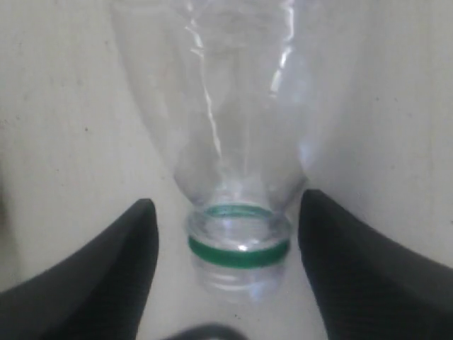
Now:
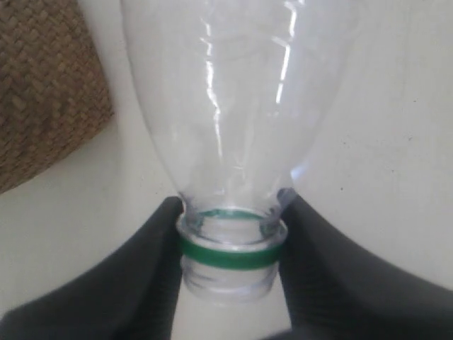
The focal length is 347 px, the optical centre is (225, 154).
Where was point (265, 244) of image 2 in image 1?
moved
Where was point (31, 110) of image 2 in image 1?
out of view
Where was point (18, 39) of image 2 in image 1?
out of view
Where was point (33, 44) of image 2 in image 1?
out of view
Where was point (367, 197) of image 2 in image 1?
out of view
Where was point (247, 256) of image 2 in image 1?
moved
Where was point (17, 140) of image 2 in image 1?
out of view
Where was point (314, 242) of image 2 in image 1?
on the gripper
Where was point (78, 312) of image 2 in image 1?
on the gripper
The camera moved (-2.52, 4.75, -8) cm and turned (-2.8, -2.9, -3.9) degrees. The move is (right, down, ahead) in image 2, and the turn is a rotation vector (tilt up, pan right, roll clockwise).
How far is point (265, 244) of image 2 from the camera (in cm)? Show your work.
Match in image 1: it moved, so can't triangulate
Depth ≈ 11.1 cm
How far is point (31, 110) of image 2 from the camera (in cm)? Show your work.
Match in image 1: out of view, so can't triangulate
Depth ≈ 20.8 cm
